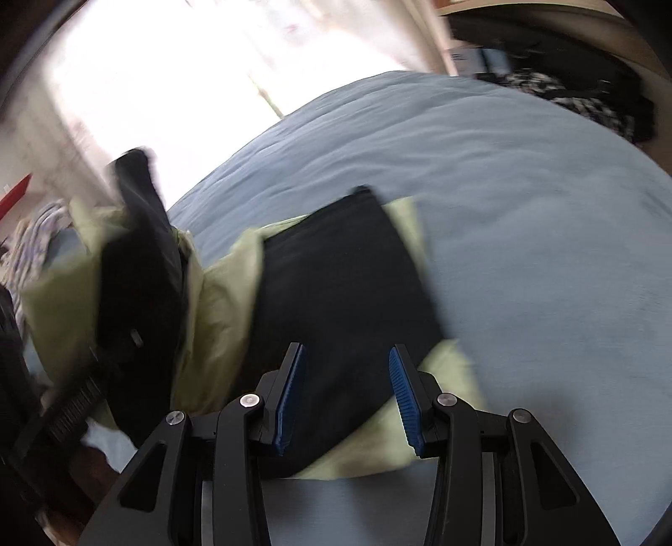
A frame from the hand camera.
Operator: Range to point (255, 85)? Use centimeters.
Robot: Around 94.6 centimeters
Operator: Range to point (215, 78)? Use centimeters.
Robot: Around 85.8 centimeters
Operator: Range to point (378, 62)? Use centimeters.
Robot: Around 89.5 centimeters
Operator: Range to point (229, 80)? Use centimeters.
Robot: Around 89.0 centimeters
Operator: Range to point (484, 423)? Use centimeters.
Robot: Around 6.2 centimeters
